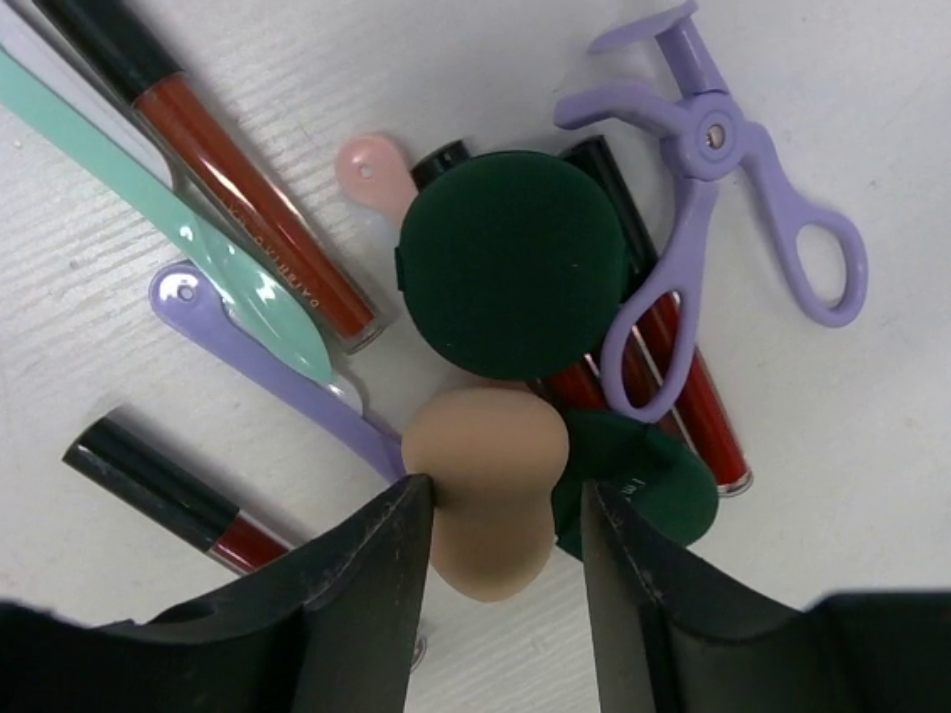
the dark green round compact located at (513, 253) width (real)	50 millimeters.
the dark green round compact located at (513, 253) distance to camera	141 millimeters.
